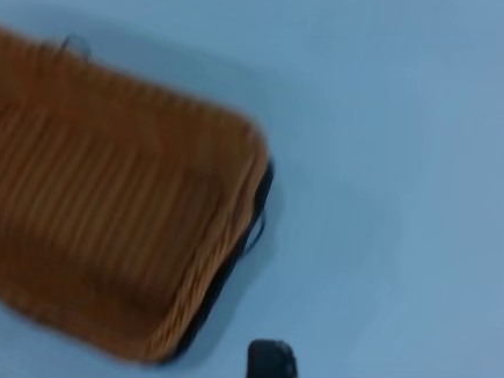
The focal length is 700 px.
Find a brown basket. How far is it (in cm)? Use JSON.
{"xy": [60, 193], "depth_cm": 61.0}
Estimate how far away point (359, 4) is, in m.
0.61
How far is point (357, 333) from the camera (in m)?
0.55
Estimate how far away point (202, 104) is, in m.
0.50
